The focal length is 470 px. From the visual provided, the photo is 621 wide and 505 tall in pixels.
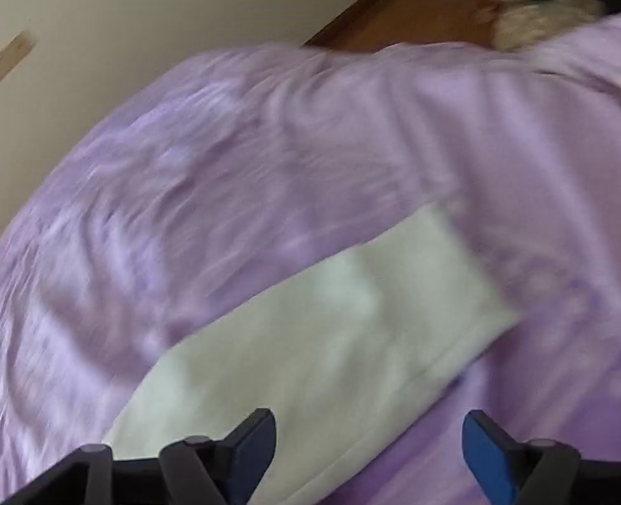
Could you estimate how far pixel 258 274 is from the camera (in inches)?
12.79

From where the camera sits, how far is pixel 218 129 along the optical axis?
57.3cm

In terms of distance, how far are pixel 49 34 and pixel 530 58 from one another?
1.776 metres

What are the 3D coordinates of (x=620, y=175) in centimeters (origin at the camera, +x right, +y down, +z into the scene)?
(17.3, -4.9, 22.9)

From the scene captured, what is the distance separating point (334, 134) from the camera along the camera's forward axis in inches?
16.46

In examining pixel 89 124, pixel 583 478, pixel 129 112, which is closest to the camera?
pixel 583 478

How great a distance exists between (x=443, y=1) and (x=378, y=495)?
2.294 metres

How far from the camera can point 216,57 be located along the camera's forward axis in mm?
841

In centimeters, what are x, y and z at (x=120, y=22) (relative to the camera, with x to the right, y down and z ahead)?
(-75.5, -90.4, 160.9)

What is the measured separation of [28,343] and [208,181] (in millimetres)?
358

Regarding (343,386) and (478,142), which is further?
(478,142)

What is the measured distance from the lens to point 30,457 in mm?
424

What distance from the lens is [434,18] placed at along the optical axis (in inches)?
75.06

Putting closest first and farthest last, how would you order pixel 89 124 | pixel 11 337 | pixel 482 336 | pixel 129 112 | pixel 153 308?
pixel 482 336, pixel 153 308, pixel 11 337, pixel 129 112, pixel 89 124

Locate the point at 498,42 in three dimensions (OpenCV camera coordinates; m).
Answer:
(0.520, -0.623, 1.219)

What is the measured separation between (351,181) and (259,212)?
0.079 m

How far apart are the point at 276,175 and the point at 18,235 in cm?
80.4

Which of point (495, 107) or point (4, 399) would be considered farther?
point (4, 399)

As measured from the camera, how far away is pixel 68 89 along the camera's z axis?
1583 mm

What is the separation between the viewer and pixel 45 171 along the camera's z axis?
1.614 m

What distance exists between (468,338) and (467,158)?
0.137 metres

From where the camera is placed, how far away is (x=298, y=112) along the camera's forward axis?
0.498 meters
